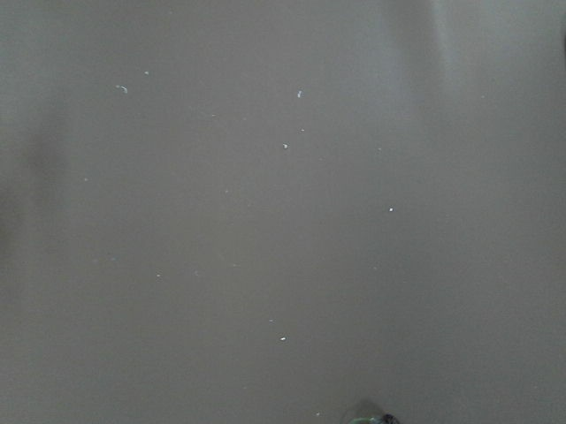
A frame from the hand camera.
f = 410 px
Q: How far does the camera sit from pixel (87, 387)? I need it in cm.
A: I'd estimate 33.7 centimetres.
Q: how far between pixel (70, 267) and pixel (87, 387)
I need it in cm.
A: Around 10.1 centimetres, point to point.
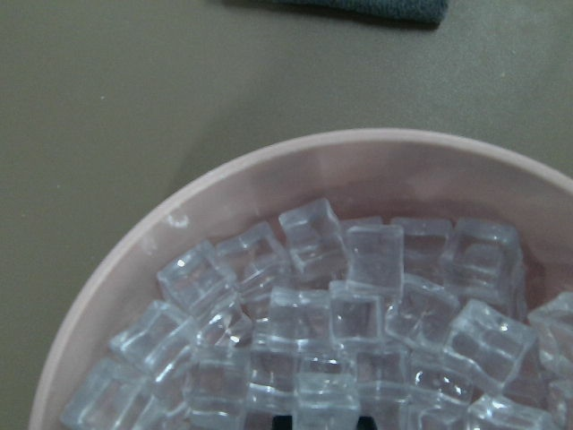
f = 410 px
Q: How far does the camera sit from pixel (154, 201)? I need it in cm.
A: I'd estimate 22.1 centimetres.
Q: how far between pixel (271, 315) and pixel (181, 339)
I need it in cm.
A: Around 3.5 centimetres, point to point.
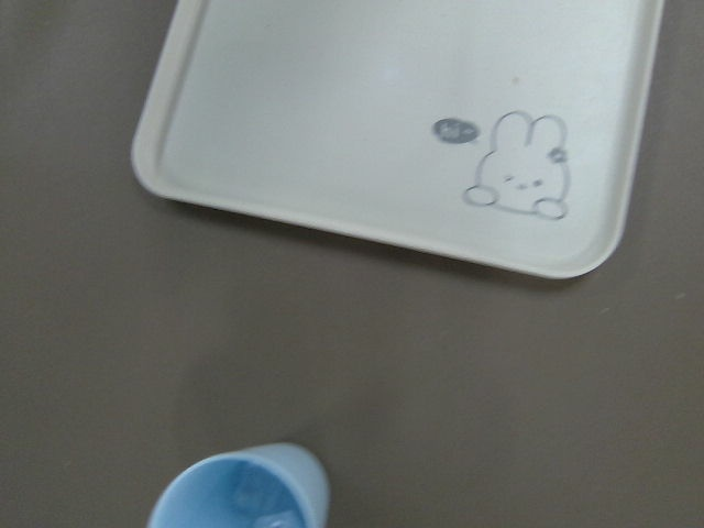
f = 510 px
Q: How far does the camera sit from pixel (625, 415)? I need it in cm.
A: I'd estimate 28.2 centimetres.
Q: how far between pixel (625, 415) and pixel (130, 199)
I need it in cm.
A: Around 33.1 centimetres, point to point.
